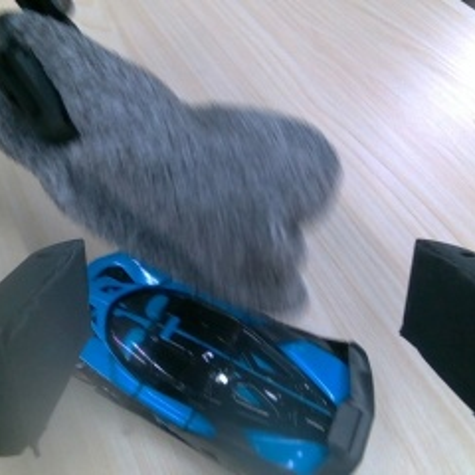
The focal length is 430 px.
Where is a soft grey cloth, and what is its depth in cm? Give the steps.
Location: (196, 183)
Endpoints: (119, 246), (179, 101)
Span in pixels = sqrt((179 - 119)**2 + (246 - 101)**2) = 157 px
Real span ~ 5.9 cm
Depth = focal length * real span / span in pixels = 430 * 5.9 / 157 = 16.2 cm
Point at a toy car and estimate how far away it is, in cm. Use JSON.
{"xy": [254, 388], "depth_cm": 17.6}
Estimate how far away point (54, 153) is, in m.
0.161
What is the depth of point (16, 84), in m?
0.147
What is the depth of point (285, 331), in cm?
19.4
